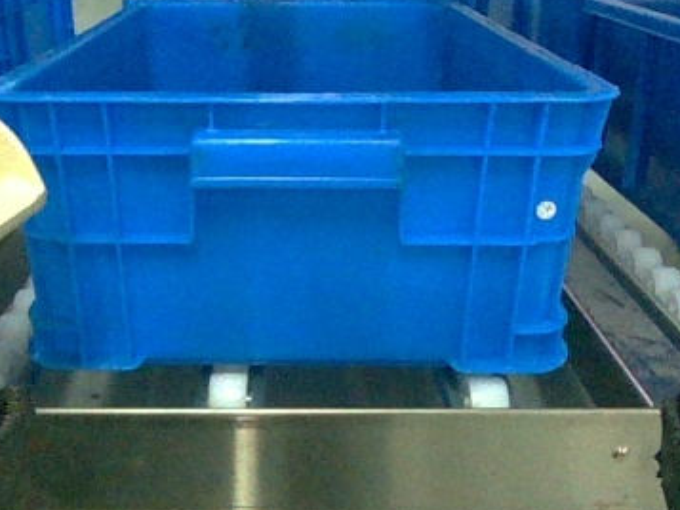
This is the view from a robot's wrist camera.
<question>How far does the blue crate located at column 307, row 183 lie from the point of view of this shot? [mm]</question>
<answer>370 mm</answer>
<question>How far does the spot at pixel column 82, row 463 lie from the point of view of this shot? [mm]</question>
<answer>376 mm</answer>
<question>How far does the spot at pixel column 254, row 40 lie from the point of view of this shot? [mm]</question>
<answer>766 mm</answer>
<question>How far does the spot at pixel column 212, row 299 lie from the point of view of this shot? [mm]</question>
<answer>422 mm</answer>
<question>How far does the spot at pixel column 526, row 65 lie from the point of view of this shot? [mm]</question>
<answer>513 mm</answer>
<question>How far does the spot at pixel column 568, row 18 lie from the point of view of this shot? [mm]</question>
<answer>823 mm</answer>
